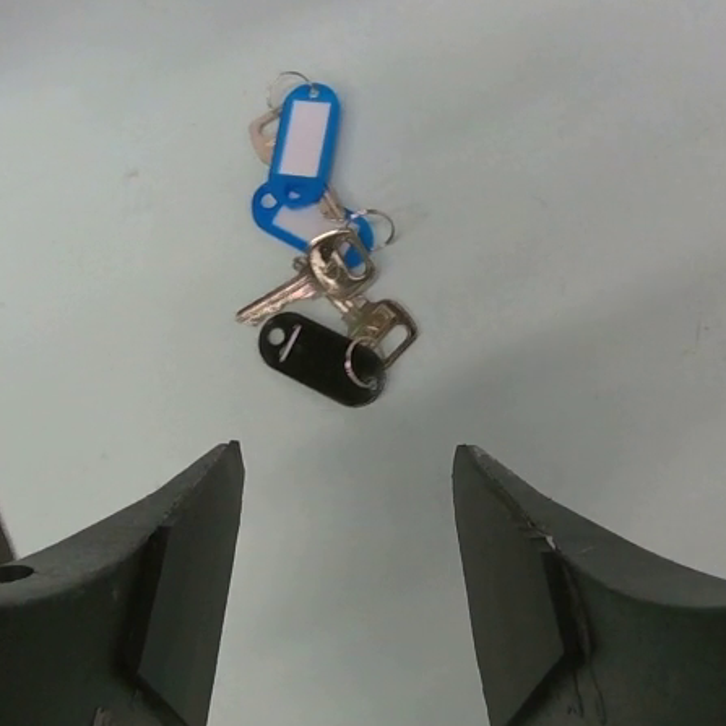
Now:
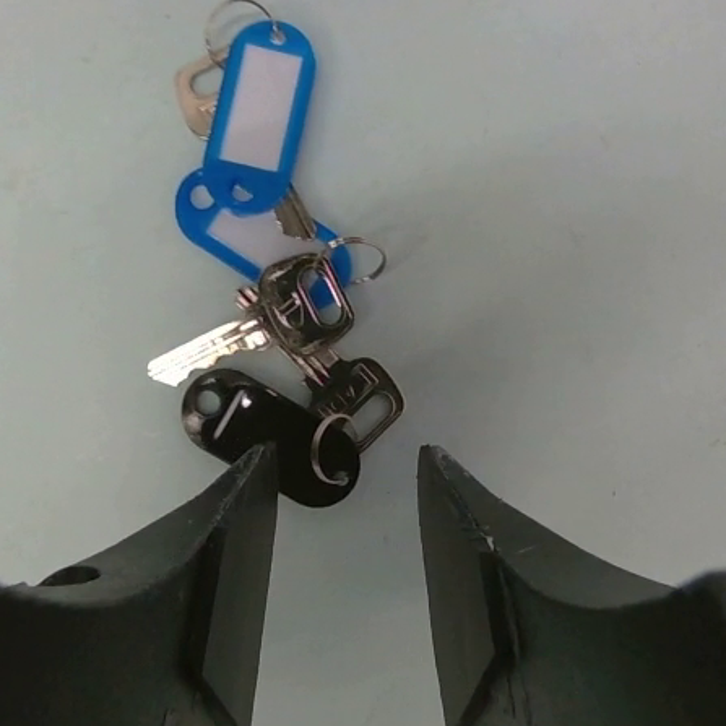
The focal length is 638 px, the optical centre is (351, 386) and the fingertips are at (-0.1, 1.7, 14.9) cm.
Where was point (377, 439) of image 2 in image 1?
[399, 357]
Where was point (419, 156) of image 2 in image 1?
[418, 158]
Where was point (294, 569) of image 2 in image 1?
[340, 454]
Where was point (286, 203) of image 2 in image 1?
[324, 198]
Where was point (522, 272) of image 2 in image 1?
[503, 230]
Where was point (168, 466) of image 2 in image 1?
[250, 383]
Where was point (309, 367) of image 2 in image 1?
[345, 308]
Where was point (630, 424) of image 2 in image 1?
[607, 340]
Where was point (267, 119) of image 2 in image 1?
[308, 145]
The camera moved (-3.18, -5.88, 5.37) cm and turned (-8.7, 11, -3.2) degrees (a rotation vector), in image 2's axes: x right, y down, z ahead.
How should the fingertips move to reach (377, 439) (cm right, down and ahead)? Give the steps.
Same point in image 1: (399, 357)
Lens distortion: small
With the camera's turn undone = (399, 357) rotated by (8.7, -11, 3.2) degrees = (280, 257)
Shift in y = 257 - 439 = -182 px
Pixels from centre = 257 - 386 = -129 px
Depth = (focal length * move down - pixels from centre * move ahead) / shift = (638 * (-5.88) - (-129) * 5.37) / (-182) = (-3751.44 - (-692.73)) / (-182) = -3058.71 / (-182) = 16.8 cm
Right of the camera = (x - centre x) * depth / focal length = (377 - 351) * 16.8 / 638 = 0.7 cm
Down from the camera = (y - centre y) * depth / focal length = (439 - 386) * 16.8 / 638 = 1.4 cm
From the fingertips = (right, down, depth) - fingertips = (0.7, 1.4, 16.8) - (-0.1, 1.7, 14.9) = (0.8, -0.3, 1.9) cm
Between the fingers? maybe
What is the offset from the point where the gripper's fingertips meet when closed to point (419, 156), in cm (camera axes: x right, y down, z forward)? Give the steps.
Same point in image 1: (418, 158)
Lens distortion: small
With the camera's turn undone = (418, 158) rotated by (8.7, -11, 3.2) degrees = (312, 43)
Shift in y = 43 - 156 = -113 px
Pixels from centre = 43 - 386 = -343 px
Depth = (focal length * move down - pixels from centre * move ahead) / shift = (638 * (-5.88) - (-343) * 5.37) / (-113) = (-3751.44 - (-1841.91)) / (-113) = -1909.53 / (-113) = 16.9 cm
Right of the camera = (x - centre x) * depth / focal length = (419 - 351) * 16.9 / 638 = 1.8 cm
Down from the camera = (y - centre y) * depth / focal length = (156 - 386) * 16.9 / 638 = -6.1 cm
From the fingertips = (right, down, depth) - fingertips = (1.8, -6.1, 16.9) - (-0.1, 1.7, 14.9) = (1.9, -7.8, 2.0) cm
Between the fingers? no
